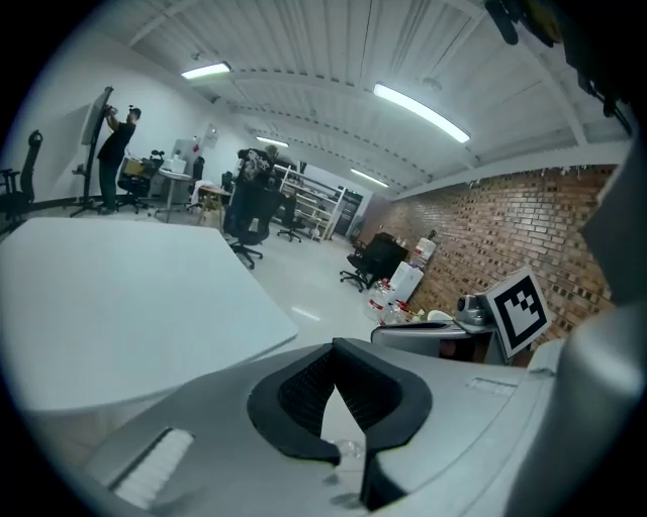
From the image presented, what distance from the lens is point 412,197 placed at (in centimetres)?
322.0

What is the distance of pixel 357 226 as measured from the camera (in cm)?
489.3

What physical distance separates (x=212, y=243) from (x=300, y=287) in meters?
1.437

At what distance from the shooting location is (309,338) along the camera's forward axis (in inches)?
44.98

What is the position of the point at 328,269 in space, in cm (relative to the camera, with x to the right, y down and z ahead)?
(3.8, 17.6, 286.3)

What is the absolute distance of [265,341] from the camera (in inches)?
9.81

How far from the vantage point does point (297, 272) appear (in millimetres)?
2195

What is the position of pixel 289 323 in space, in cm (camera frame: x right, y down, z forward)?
(-8.0, 14.1, 31.5)

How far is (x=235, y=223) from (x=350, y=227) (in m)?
4.015

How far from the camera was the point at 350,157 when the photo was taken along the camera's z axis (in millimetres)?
3671

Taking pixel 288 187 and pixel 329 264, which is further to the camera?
pixel 288 187

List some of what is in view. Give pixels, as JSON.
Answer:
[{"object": "table", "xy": [120, 294]}]

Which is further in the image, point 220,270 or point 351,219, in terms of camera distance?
point 351,219

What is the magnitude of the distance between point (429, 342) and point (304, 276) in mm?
2096

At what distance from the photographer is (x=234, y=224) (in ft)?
4.767

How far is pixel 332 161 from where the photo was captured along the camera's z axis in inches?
155.79

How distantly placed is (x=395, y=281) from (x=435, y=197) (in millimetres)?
1796

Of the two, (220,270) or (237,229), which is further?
(237,229)
